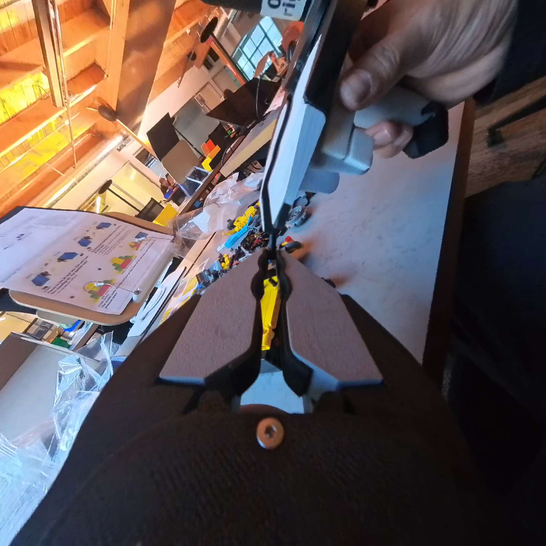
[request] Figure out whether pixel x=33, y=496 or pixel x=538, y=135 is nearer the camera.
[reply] Going with pixel x=33, y=496.
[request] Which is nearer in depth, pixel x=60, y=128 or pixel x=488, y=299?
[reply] Pixel x=488, y=299 is nearer.
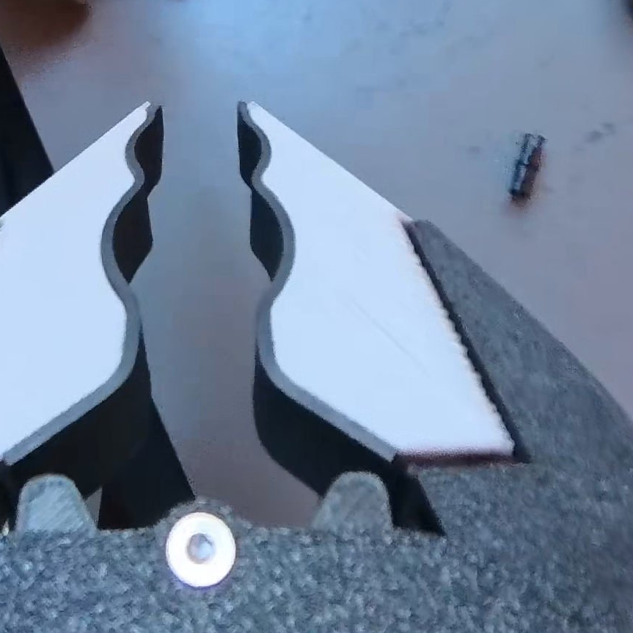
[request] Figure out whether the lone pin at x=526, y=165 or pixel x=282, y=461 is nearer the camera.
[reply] Going with pixel x=282, y=461.
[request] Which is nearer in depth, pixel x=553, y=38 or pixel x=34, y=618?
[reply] Pixel x=34, y=618 is nearer.
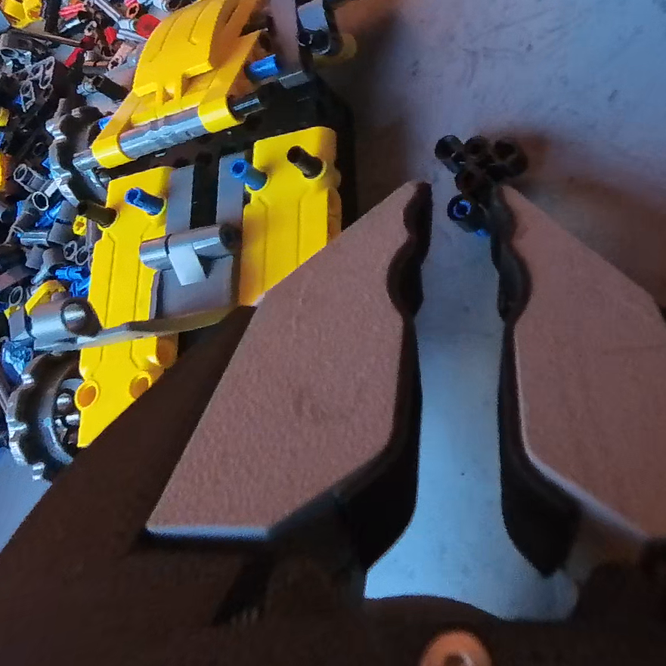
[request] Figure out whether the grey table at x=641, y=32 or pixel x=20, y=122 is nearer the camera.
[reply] Going with the grey table at x=641, y=32.
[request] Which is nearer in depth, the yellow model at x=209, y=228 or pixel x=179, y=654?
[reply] Pixel x=179, y=654 is nearer.
